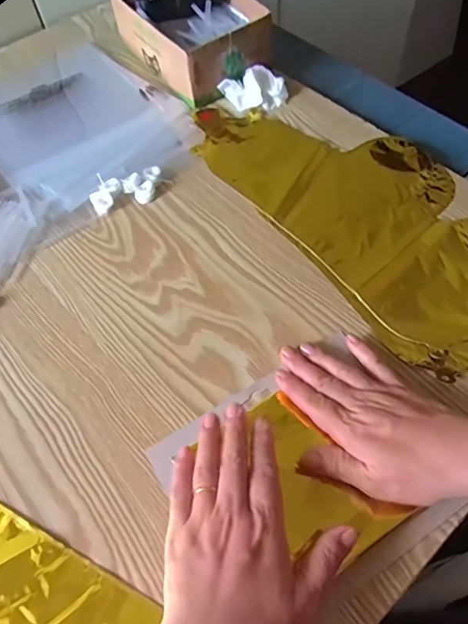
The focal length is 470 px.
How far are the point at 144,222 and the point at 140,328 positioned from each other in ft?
0.42

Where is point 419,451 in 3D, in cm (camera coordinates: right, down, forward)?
(12.1, 9.1, 30.1)

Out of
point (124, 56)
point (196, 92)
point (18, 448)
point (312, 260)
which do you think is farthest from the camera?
point (124, 56)

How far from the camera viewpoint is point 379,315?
419 millimetres

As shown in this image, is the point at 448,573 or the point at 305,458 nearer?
the point at 305,458

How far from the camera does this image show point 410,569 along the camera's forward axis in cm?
31.0

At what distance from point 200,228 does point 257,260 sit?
7.3 centimetres

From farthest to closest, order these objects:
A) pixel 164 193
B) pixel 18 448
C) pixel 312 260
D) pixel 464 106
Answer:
pixel 464 106 → pixel 164 193 → pixel 312 260 → pixel 18 448

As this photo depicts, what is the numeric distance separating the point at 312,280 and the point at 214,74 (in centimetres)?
30.2

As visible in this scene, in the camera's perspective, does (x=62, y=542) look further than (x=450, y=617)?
No

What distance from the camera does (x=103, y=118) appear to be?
23.61 inches

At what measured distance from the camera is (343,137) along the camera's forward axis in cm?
55.1

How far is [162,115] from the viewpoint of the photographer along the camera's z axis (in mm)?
591

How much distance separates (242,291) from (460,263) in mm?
207

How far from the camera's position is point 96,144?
57.5cm

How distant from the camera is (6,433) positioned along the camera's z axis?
0.39 m

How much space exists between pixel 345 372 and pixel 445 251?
0.561 feet

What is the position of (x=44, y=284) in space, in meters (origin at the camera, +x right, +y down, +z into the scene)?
(-0.183, -0.027, 0.469)

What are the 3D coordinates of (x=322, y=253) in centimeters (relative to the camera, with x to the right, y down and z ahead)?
(8.6, -5.7, 46.1)

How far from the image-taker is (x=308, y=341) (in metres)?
0.41

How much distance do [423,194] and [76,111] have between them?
433mm

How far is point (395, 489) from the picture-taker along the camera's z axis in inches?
12.16

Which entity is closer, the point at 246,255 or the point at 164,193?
the point at 246,255
